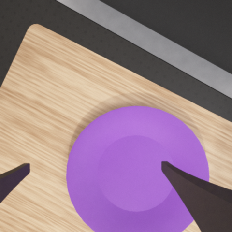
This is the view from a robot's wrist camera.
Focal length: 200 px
camera range to the point at x=205, y=61 (centimeters)	104
distance camera to the point at x=114, y=212 (centimeters)	30
distance from camera to the point at x=46, y=26 (centimeters)	30
the plate at x=131, y=171 depth from viewpoint (centimeters)	30
the point at x=82, y=150 z distance from camera (centimeters)	29
